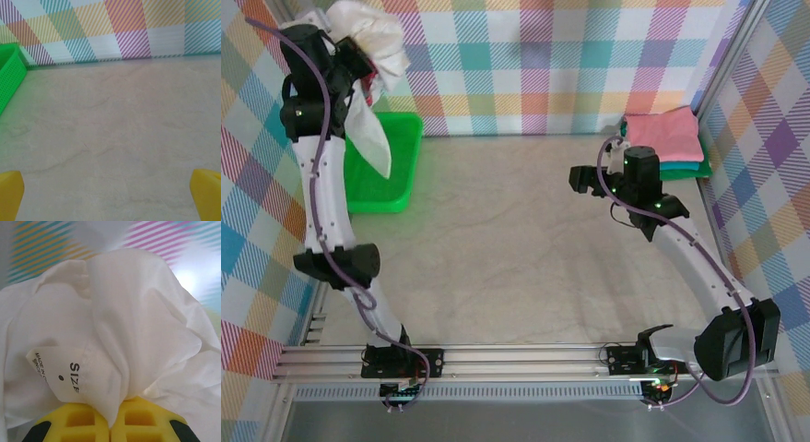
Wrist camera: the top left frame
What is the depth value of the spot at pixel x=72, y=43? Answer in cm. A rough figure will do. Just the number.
56
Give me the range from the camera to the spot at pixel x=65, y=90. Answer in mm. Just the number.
544
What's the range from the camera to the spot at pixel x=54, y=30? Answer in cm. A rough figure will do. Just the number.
53
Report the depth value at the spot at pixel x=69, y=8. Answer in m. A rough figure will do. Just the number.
0.46
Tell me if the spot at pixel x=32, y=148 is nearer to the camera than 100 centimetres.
yep
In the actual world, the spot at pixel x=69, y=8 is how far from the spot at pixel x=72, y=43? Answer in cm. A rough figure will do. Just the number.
11
